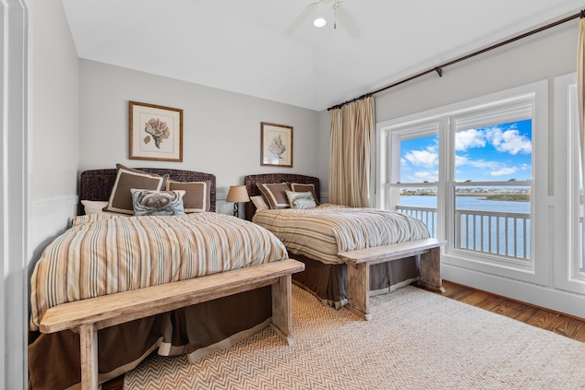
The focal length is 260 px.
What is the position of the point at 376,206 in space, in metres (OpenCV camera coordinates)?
(1.20, 0.16, 3.65)

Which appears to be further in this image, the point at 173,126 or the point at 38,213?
the point at 173,126

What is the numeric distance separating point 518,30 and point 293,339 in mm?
3208

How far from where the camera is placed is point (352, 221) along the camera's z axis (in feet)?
7.46

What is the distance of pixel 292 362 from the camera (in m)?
1.47

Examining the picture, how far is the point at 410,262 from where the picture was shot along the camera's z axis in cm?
265

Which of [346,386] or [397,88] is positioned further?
[397,88]

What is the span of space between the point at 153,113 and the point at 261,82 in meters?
1.55

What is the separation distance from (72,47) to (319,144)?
3467 mm

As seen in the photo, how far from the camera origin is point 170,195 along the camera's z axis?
2.57 metres

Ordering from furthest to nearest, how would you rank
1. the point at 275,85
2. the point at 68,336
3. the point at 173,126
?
the point at 275,85
the point at 173,126
the point at 68,336

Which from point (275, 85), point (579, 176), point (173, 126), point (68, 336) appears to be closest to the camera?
point (68, 336)

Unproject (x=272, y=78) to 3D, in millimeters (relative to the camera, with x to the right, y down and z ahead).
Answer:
(-293, -1728, 3804)

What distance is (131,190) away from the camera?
8.77 feet

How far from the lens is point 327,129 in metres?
4.49

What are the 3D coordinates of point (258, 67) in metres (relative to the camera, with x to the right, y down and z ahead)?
(-0.47, -1.78, 3.58)

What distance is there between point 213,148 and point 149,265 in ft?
8.31

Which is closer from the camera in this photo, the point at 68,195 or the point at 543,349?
the point at 543,349

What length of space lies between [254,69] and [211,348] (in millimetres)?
3367

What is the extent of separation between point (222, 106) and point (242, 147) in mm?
639

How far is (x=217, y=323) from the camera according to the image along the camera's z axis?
161 cm

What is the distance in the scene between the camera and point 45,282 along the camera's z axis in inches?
42.9

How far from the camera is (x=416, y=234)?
2586 mm
